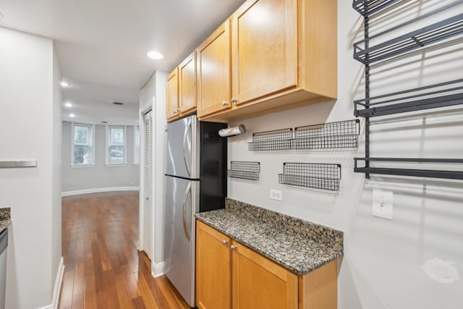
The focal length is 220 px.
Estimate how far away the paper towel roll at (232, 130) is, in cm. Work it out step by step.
Edge pixels: (218, 134), (245, 128)
Actual size ≈ 24.9 cm
Size in pixels = √((245 - 218)² + (134 - 128)²) = 28 px
Distance = focal length · actual size / size in pixels = 220 · 24.9 / 28 = 195.6 cm
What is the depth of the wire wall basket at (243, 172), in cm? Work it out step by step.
Edge pixels: (227, 169), (260, 171)
Actual size ≈ 29.5 cm
Size in pixels = √((260 - 227)² + (171 - 169)²) = 33 px
Distance = focal length · actual size / size in pixels = 220 · 29.5 / 33 = 196.7 cm
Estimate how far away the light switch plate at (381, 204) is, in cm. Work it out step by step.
Edge pixels: (382, 190), (382, 218)
Actual size ≈ 14.3 cm
Size in pixels = 218 - 190 = 28 px
Distance = focal length · actual size / size in pixels = 220 · 14.3 / 28 = 112.4 cm
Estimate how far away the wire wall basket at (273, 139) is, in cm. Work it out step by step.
Edge pixels: (248, 143), (292, 140)
Actual size ≈ 35.0 cm
Size in pixels = √((292 - 248)² + (143 - 140)²) = 44 px
Distance = focal length · actual size / size in pixels = 220 · 35.0 / 44 = 175.0 cm
